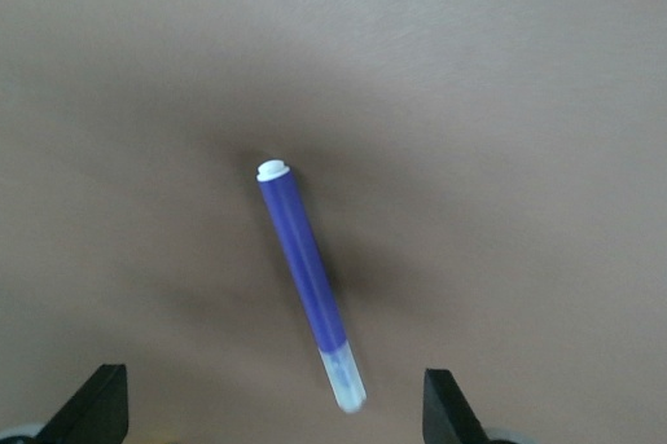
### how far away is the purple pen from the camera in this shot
around 0.23 metres

